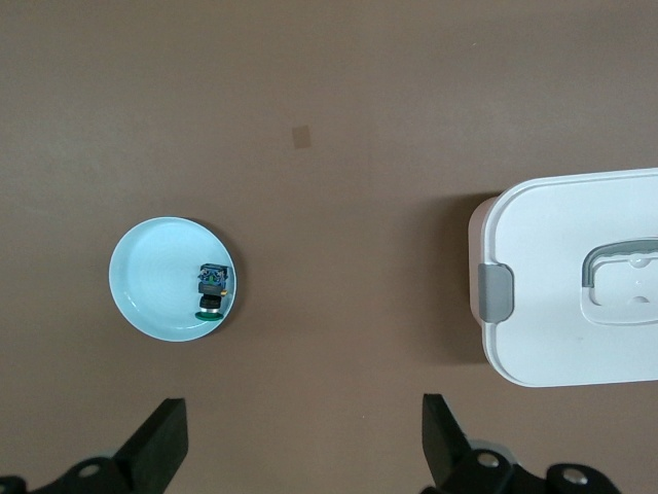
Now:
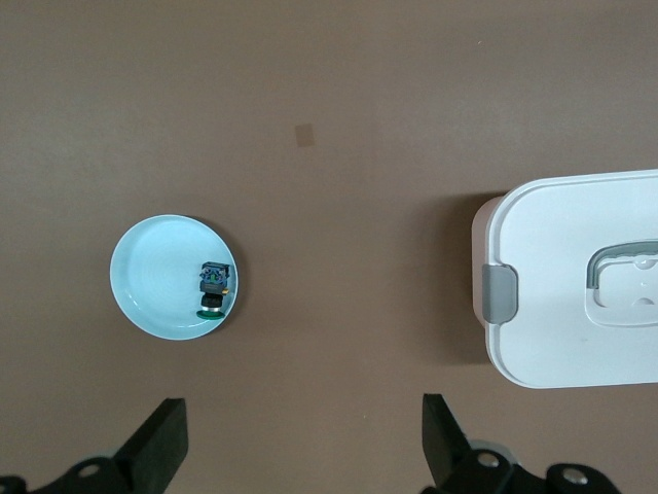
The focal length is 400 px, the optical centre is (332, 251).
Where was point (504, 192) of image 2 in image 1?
[499, 192]
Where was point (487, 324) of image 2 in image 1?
[484, 323]
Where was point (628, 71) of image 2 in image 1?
[622, 71]
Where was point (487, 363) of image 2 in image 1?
[485, 363]
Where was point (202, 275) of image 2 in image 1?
[200, 276]
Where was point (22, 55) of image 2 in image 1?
[20, 59]
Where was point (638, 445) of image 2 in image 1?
[637, 443]
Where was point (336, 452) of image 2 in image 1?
[335, 452]
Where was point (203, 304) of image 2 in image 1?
[201, 305]
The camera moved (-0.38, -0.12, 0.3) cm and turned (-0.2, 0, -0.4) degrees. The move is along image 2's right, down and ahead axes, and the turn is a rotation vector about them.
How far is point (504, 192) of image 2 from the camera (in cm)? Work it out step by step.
Same point in image 1: (499, 192)
Lens distortion: small
Corrected for the turn = (499, 192) rotated by (0.2, 0, 0.4) degrees = (499, 192)
Parallax in x = 499 - 504 = -5 px, too small to triangulate
Estimated depth ≈ 56.2 cm
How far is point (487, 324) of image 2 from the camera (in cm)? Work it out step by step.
Same point in image 1: (484, 323)
Lens distortion: small
Corrected for the turn = (484, 323) rotated by (0.2, 0, 0.4) degrees = (483, 323)
Parallax in x = 483 - 487 = -4 px, too small to triangulate
Estimated depth ≈ 44.4 cm
